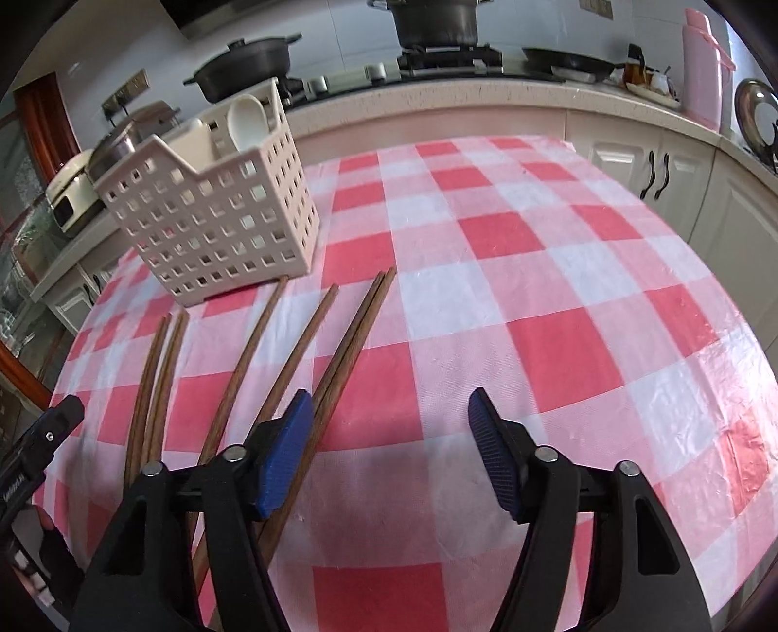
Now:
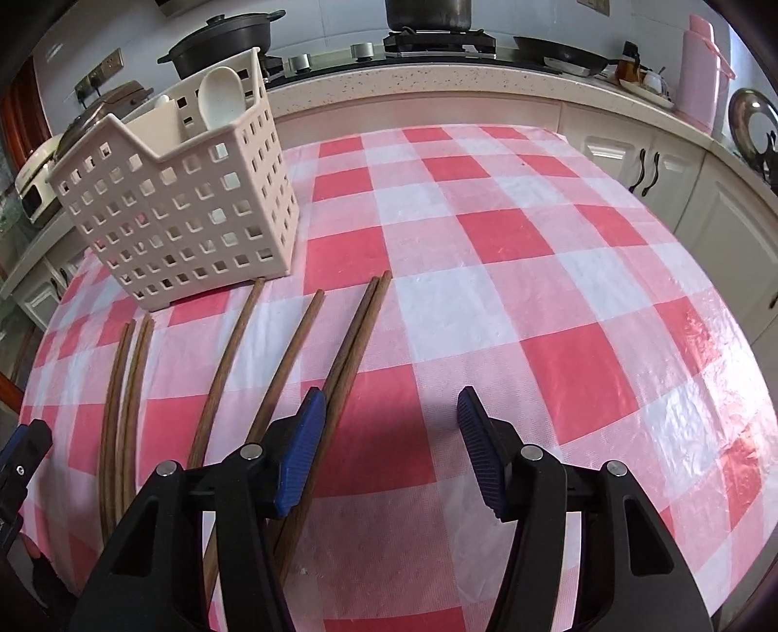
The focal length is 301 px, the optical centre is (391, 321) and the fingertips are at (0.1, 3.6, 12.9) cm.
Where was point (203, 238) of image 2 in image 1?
[236, 241]
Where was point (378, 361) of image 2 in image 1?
[379, 340]
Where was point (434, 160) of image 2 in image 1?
[442, 172]
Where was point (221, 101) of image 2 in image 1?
[247, 126]
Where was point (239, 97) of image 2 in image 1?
[262, 122]
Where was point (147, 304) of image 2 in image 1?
[183, 299]
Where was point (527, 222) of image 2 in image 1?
[522, 223]
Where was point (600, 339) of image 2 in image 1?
[585, 321]
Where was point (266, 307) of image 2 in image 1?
[289, 300]
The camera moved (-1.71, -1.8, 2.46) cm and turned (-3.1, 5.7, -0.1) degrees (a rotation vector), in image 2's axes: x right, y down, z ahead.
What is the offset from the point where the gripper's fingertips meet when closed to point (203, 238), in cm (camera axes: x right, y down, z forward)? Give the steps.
Match in image 1: (236, 241)
Lens distortion: significant, but it mostly cancels in the depth
Corrected for the turn = (236, 241) rotated by (3.1, -5.7, 0.1) degrees = (193, 218)
Disparity in y = 218 - 238 = -20 px
Pixels from centre = 218 - 321 = -103 px
Depth = (focal length × move down - pixels from centre × move ahead) / disparity = (301 × (-1.8) - (-103) × 2.46) / (-20) = (-541.8 - (-253.38)) / (-20) = -288.42 / (-20) = 14.4 cm
Right of the camera ≈ -10.8 cm
Down from the camera ≈ -4.7 cm
From the fingertips = (right, down, depth) - fingertips = (-10.8, -4.7, 14.4) - (0.1, 3.6, 12.9) = (-10.9, -8.3, 1.5) cm
Between the fingers? no
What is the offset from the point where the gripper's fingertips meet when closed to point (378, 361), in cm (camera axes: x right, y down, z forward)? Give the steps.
Match in image 1: (379, 340)
Lens distortion: small
Corrected for the turn = (379, 340) rotated by (3.1, -5.7, 0.1) degrees = (349, 324)
Disparity in y = 324 - 361 = -37 px
Pixels from centre = 324 - 321 = 3 px
Depth = (focal length × move down - pixels from centre × move ahead) / disparity = (301 × (-1.8) - 3 × 2.46) / (-37) = (-541.8 - 7.38) / (-37) = -549.18 / (-37) = 14.8 cm
Right of the camera = (x - centre x) × depth / focal length = (378 - 391) × 14.8 / 301 = -0.6 cm
Down from the camera = (y - centre y) × depth / focal length = (361 - 321) × 14.8 / 301 = 2.0 cm
From the fingertips = (right, down, depth) - fingertips = (-0.6, 2.0, 14.8) - (0.1, 3.6, 12.9) = (-0.7, -1.6, 1.9) cm
Between the fingers? no
